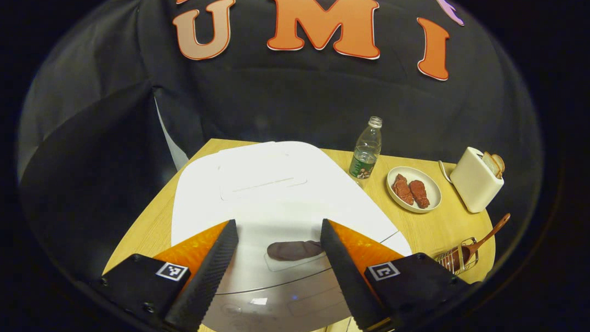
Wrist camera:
Give the depth of pixel (163, 58) relative to the camera. A rough figure will do. 49 centimeters
How much distance separates the camera from pixel (407, 99)? A rough figure will do. 49 centimeters
Is the gap between the camera and pixel (307, 95) smaller than 90 centimeters? yes
Find the depth of pixel (136, 138). A rough figure will do. 57 centimeters
